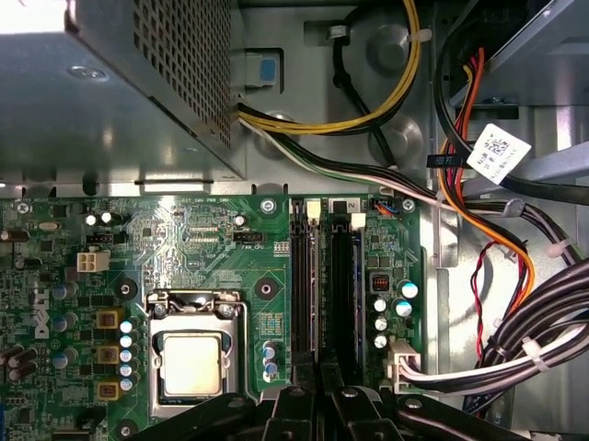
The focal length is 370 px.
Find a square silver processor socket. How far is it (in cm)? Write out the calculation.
Pixel: (190, 371)
Opposite edges: (190, 333), (190, 396)
Size in the image = 396 − 333 = 63 px
True size ≈ 3.2 cm
Distance = focal length × true size / size in the image = 370 × 3.2 / 63 = 18.8 cm
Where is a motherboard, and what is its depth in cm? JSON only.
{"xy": [148, 307], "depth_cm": 18.8}
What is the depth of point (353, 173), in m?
0.188
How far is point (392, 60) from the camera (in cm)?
20.2
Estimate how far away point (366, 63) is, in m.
0.202
